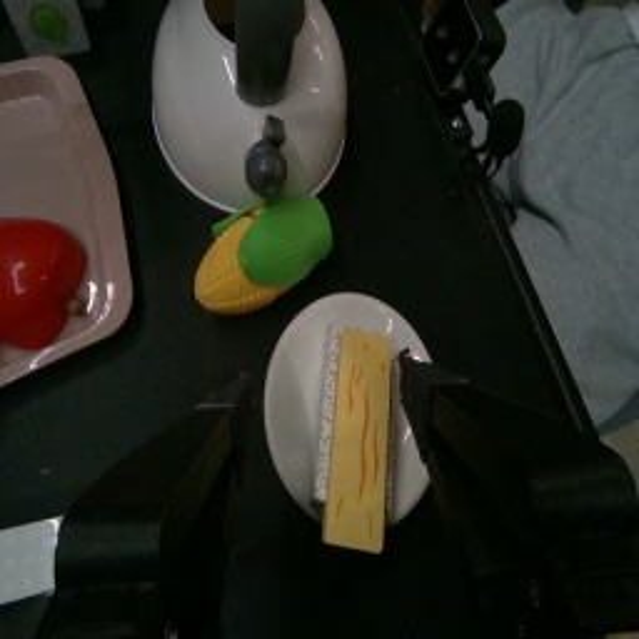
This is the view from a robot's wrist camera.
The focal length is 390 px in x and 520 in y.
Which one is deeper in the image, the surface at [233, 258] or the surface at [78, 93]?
The surface at [78, 93]
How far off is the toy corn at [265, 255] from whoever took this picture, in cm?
18.3 centimetres
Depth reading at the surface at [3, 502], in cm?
17.3 centimetres
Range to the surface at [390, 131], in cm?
26.3 centimetres
